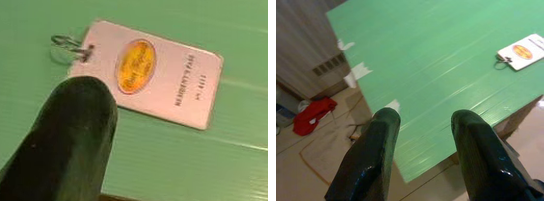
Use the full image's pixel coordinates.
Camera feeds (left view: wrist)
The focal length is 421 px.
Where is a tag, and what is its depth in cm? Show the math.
Pixel: (147, 71)
Opposite edges: (85, 54), (215, 93)
Size in the image = √((215 - 85)² + (93 - 54)²) = 136 px
True size ≈ 7.0 cm
Depth = focal length × true size / size in the image = 421 × 7.0 / 136 = 21.7 cm
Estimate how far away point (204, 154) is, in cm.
19.7
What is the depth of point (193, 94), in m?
0.214
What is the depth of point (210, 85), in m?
0.217
